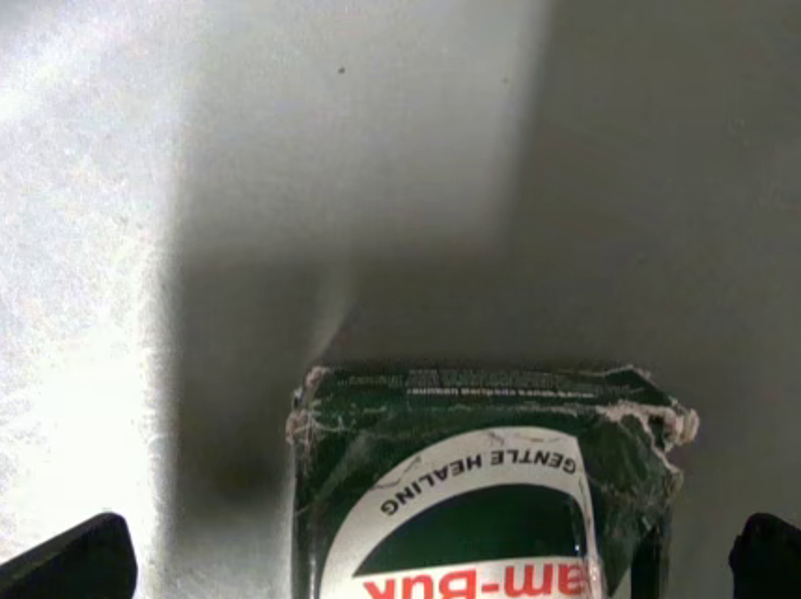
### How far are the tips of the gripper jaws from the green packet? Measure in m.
0.018 metres

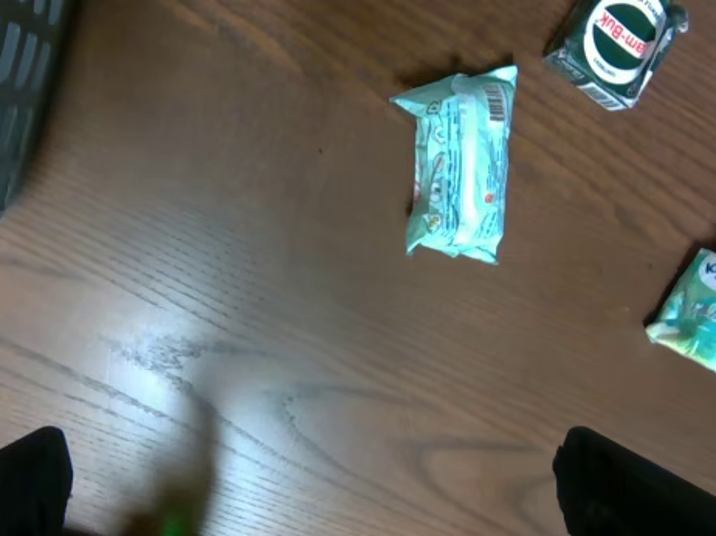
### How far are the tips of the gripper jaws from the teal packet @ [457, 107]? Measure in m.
0.263 metres

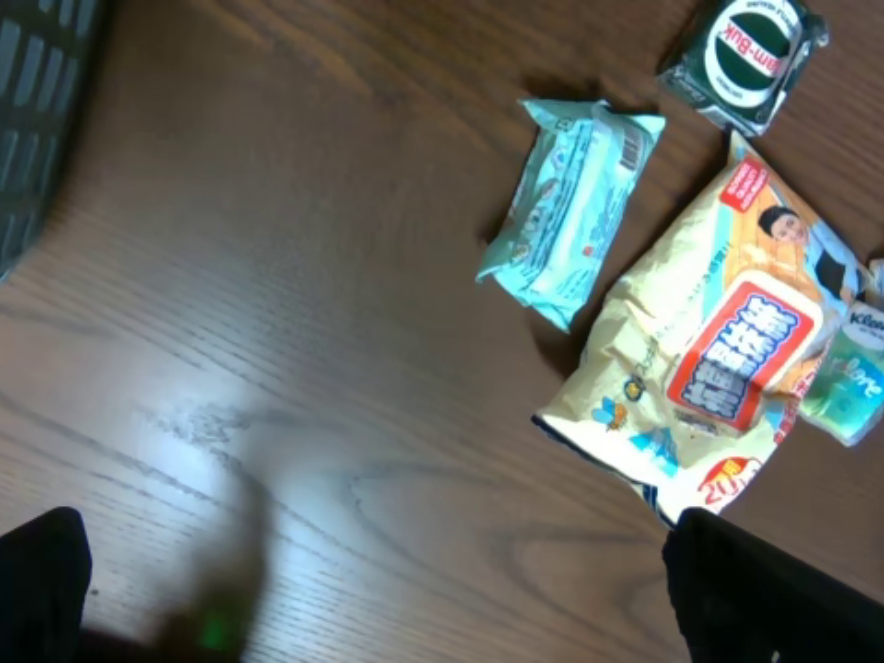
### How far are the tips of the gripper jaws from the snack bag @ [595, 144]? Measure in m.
0.268 metres

